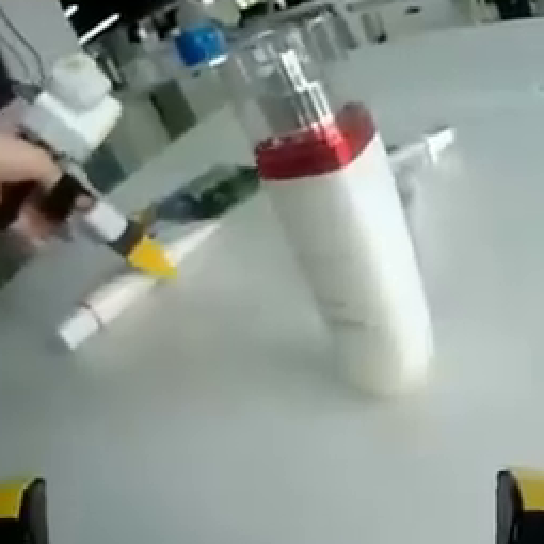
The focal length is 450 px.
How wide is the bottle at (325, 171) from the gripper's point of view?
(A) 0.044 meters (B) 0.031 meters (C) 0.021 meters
(A) 0.044 meters
